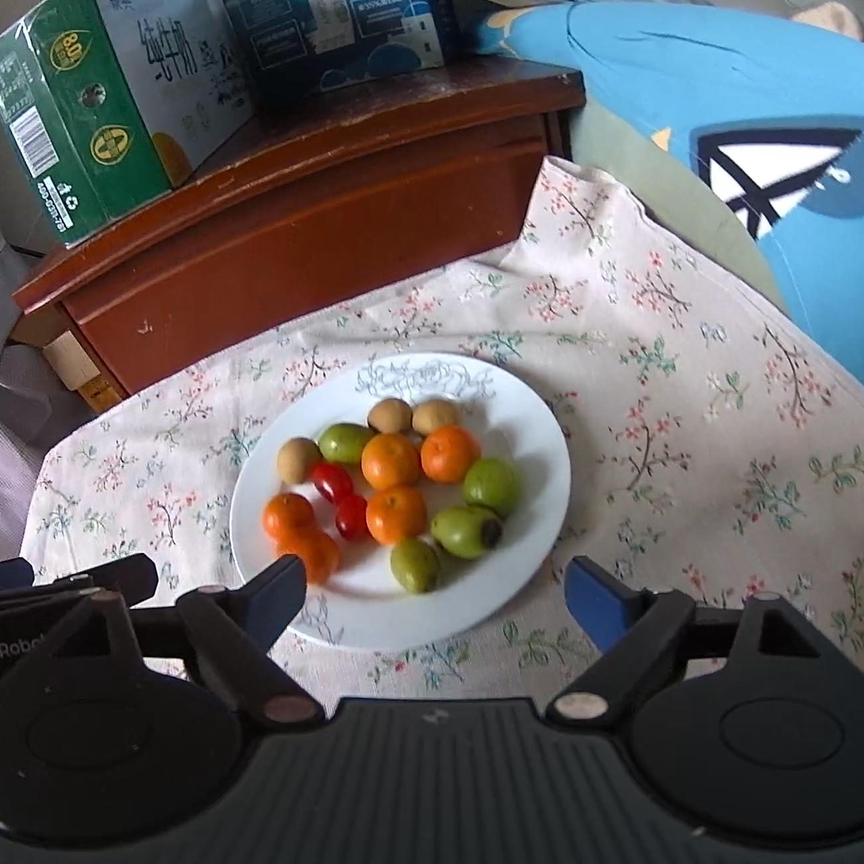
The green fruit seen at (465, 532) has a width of 3.5cm.
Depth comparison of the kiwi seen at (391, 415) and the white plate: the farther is the kiwi.
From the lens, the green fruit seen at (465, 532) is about 23.1cm away.
